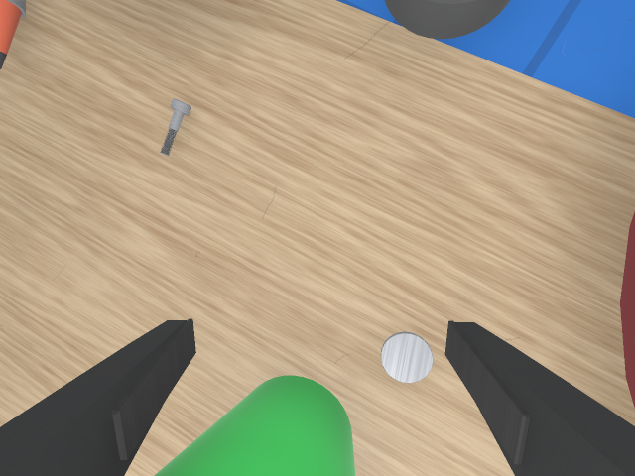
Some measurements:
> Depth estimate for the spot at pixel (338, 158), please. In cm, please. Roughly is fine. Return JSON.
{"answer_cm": 12}
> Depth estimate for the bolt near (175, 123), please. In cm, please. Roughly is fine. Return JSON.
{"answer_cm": 13}
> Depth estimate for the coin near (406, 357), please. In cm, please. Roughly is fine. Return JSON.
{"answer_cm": 12}
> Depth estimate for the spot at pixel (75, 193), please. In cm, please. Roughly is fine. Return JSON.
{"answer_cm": 15}
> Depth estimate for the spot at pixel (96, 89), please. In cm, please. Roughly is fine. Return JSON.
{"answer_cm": 14}
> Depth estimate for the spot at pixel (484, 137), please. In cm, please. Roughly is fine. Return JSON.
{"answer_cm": 11}
